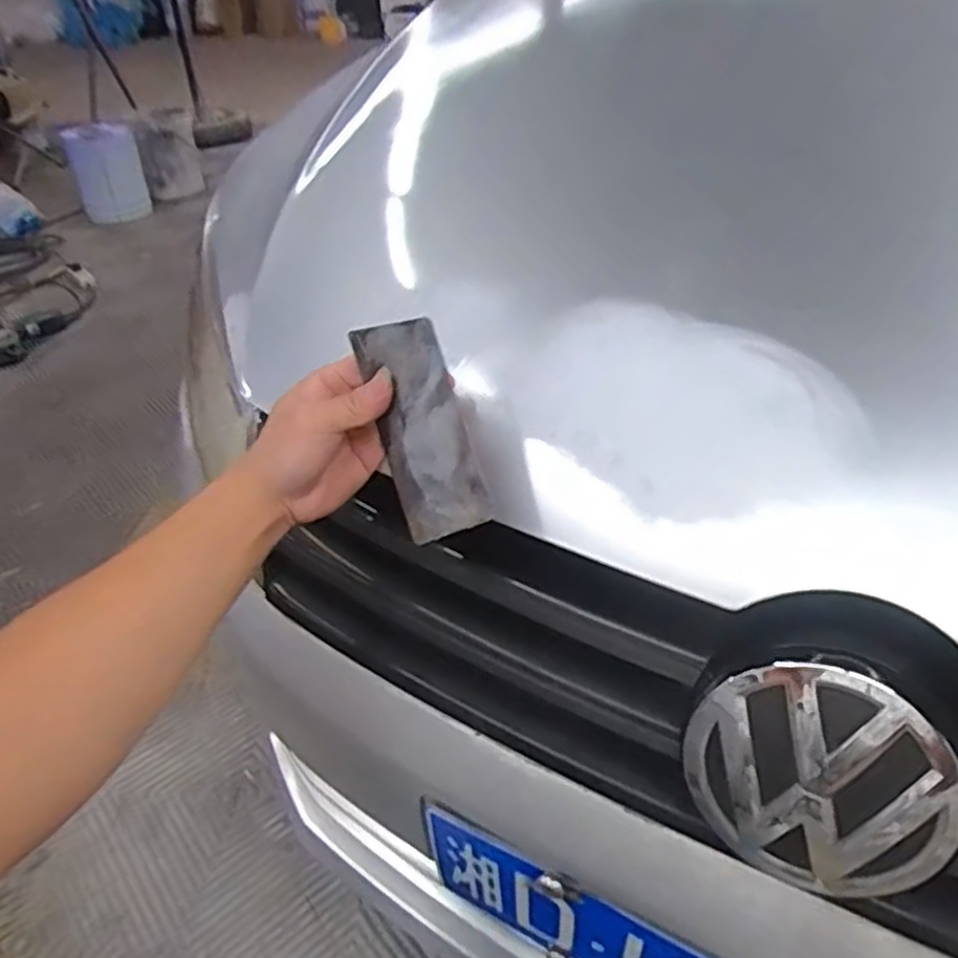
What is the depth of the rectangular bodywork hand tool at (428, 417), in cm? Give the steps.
Edges: (389, 322), (454, 534)
Physical size across the line of sight ~ 12.4 cm
Size in the image = sqrt((454 - 389)**2 + (534 - 322)**2) = 222 px
Focal length ~ 740 px
Distance from the camera = focal length * physical size / size in the image = 740 * 12.4 / 222 = 41.3 cm
